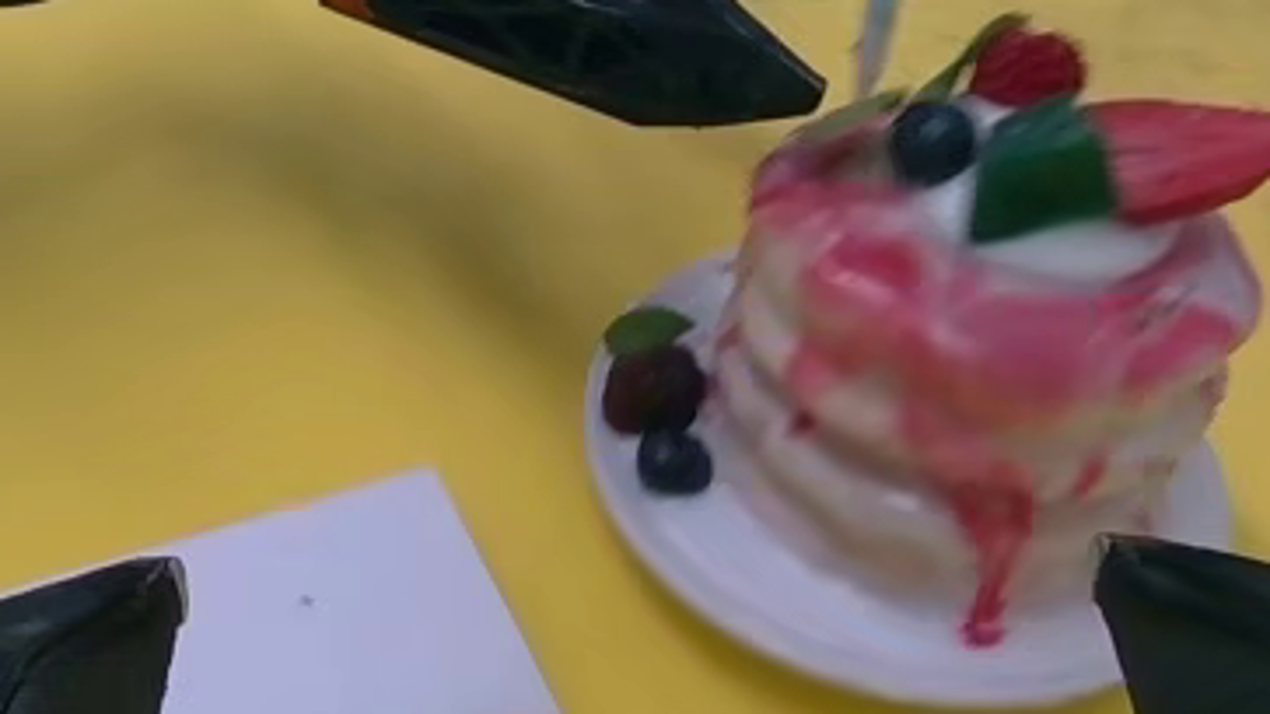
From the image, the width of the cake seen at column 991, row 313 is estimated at 80 millimeters.
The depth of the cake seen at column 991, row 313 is 205 millimeters.
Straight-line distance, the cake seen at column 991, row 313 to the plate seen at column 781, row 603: 62 millimeters.
